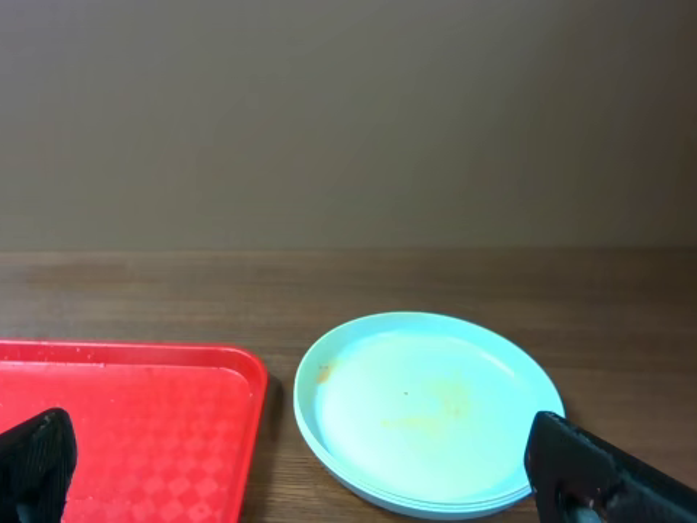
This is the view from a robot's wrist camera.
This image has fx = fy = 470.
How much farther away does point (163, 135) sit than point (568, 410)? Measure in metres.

roughly 0.185 meters

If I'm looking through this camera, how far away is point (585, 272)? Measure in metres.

roughly 0.570 meters

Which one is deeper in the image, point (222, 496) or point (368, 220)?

point (368, 220)

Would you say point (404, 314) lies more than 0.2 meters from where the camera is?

yes

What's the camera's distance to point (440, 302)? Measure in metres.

roughly 0.505 meters

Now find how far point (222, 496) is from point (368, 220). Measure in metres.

roughly 0.391 meters

